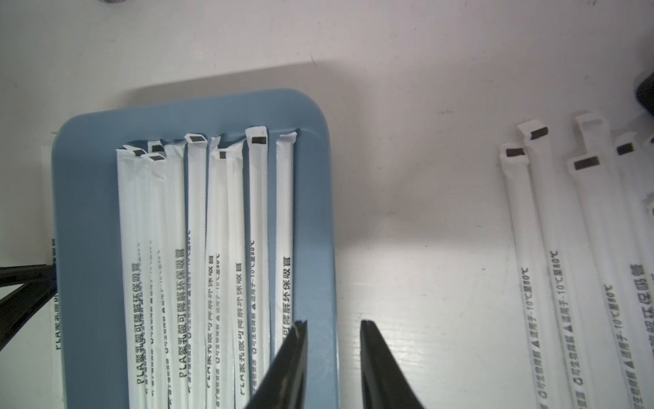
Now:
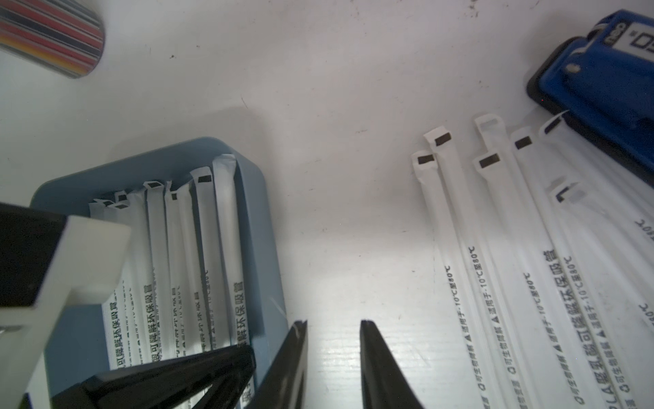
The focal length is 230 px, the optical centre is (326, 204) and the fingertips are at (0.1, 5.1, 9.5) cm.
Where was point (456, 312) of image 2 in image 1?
[525, 316]
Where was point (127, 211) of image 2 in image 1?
[163, 164]
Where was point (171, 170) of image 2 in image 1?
[222, 125]
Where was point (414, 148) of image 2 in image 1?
[504, 138]
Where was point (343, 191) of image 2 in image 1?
[418, 174]
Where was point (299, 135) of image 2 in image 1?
[374, 106]
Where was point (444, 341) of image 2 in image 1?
[507, 344]
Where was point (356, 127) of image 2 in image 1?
[441, 107]
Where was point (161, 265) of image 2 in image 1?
[198, 229]
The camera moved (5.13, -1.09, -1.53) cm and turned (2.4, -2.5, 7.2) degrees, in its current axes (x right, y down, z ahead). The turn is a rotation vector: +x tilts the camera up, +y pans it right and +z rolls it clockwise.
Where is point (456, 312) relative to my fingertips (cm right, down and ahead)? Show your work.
In image 1: (525, 316)
Lens distortion: small
Without the rotation = (525, 316) rotated by (-2.4, 2.5, -7.2) degrees = (562, 305)
Disparity in x = 562 − 456 = 106 px
Pixels from centre = 562 − 326 = 236 px
Depth = (focal length × move right − pixels from centre × move ahead) / disparity = (230 × 5.13 − 236 × (-1.53)) / 106 = (1179.9 − (-361.08)) / 106 = 1540.98 / 106 = 14.5 cm
Right of the camera ≈ 8.2 cm
Down from the camera ≈ 6.4 cm
From the fingertips = (right, down, depth) − fingertips = (8.2, 6.4, 14.5) − (0.1, 5.1, 9.5) = (8.1, 1.3, 5.0) cm
Between the fingers? no
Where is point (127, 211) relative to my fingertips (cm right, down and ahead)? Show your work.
In image 1: (163, 164)
Lens distortion: small
Without the rotation = (163, 164) rotated by (-2.4, 2.5, -7.2) degrees = (175, 194)
Disparity in x = 175 − 127 = 48 px
Pixels from centre = 175 − 326 = -151 px
Depth = (focal length × move right − pixels from centre × move ahead) / disparity = (230 × 5.13 − (-151) × (-1.53)) / 48 = (1179.9 − 231.03) / 48 = 948.87 / 48 = 19.8 cm
Right of the camera = (x − centre x) × depth / focal length = (127 − 326) × 19.8 / 230 = -17.1 cm
Down from the camera = (y − centre y) × depth / focal length = (211 − 204) × 19.8 / 230 = 0.6 cm
From the fingertips = (right, down, depth) − fingertips = (-17.1, 0.6, 19.8) − (0.1, 5.1, 9.5) = (-17.2, -4.5, 10.3) cm
Between the fingers? no
